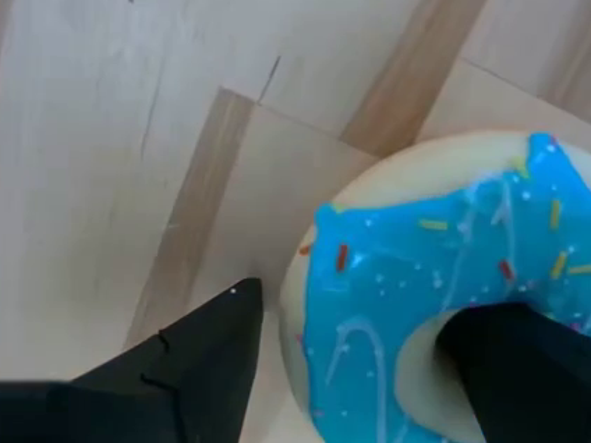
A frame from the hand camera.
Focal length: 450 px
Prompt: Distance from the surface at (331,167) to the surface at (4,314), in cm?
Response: 8.8 cm.

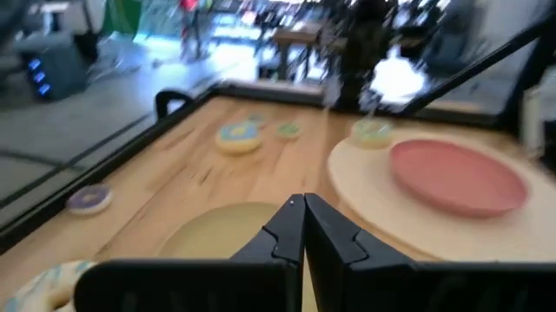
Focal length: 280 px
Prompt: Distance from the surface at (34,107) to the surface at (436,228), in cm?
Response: 357.8 cm.

